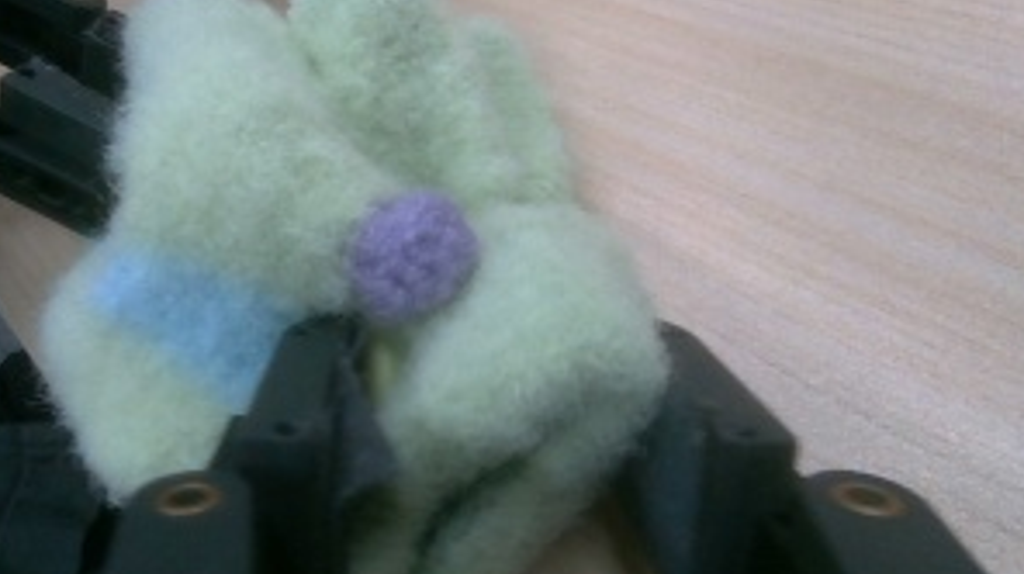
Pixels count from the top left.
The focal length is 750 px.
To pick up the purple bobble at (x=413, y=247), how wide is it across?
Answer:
The real width of the purple bobble at (x=413, y=247) is roughly 1.5 centimeters.
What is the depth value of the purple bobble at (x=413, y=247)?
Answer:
The purple bobble at (x=413, y=247) lies at roughly 8.7 centimeters from the camera.
